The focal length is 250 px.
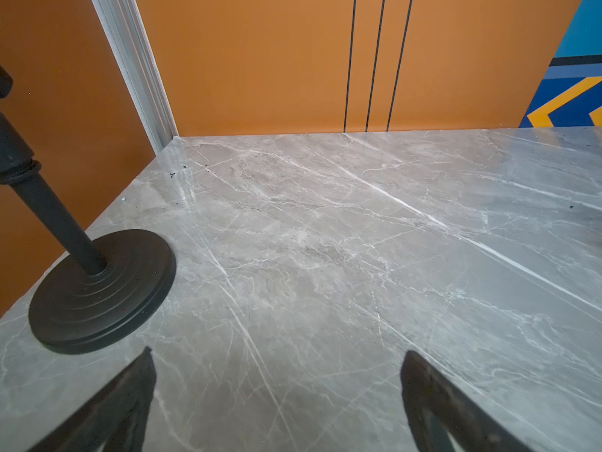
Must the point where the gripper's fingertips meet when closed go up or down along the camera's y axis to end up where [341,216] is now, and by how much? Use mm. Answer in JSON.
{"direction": "up", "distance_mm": 59}

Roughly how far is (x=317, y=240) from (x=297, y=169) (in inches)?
5.26

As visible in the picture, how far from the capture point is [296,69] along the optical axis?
410mm

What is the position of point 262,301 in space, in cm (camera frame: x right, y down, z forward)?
(-3.2, 5.7, 20.3)

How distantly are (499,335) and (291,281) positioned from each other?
0.487 ft

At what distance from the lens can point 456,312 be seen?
0.640 ft

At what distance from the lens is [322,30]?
1.238ft

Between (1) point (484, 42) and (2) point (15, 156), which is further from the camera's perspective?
(1) point (484, 42)

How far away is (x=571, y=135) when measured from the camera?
38.5cm

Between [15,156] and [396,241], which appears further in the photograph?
[396,241]

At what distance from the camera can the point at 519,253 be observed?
23.4 cm

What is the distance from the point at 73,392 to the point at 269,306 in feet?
0.455

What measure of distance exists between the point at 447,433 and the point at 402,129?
1.486ft

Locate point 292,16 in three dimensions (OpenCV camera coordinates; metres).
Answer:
(-0.013, -0.290, 0.369)

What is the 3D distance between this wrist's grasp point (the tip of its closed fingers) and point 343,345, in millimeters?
94

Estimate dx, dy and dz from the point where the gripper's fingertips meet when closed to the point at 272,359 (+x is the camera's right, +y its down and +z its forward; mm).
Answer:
(-12, 35, 75)

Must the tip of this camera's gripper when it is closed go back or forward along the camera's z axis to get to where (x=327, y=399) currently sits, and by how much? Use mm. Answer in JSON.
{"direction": "forward", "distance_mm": 59}

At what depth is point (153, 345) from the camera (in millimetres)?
178

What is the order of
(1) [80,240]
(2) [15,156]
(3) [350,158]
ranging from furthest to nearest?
1. (3) [350,158]
2. (1) [80,240]
3. (2) [15,156]

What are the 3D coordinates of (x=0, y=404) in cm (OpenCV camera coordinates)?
(-19.7, 10.9, 15.0)

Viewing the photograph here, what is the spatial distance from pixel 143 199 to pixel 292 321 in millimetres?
249

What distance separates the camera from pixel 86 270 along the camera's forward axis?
194mm

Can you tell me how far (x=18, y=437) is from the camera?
139mm

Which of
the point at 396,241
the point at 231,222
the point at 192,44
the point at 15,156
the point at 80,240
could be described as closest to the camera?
the point at 15,156

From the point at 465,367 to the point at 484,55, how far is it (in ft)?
1.353

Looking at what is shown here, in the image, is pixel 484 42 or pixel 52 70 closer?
pixel 52 70

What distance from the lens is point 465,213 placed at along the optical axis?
10.76 inches
